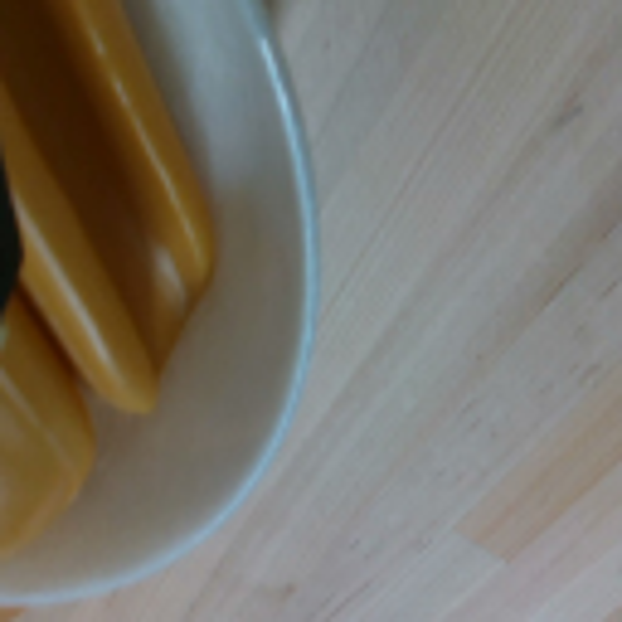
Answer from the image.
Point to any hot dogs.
(123, 196)
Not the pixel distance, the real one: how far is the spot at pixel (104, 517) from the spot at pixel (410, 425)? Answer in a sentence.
The Euclidean distance from the spot at pixel (104, 517) to the spot at pixel (410, 425) measures 10.0 centimeters.
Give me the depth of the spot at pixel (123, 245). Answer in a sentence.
The camera is separated from the spot at pixel (123, 245) by 11.8 centimeters.
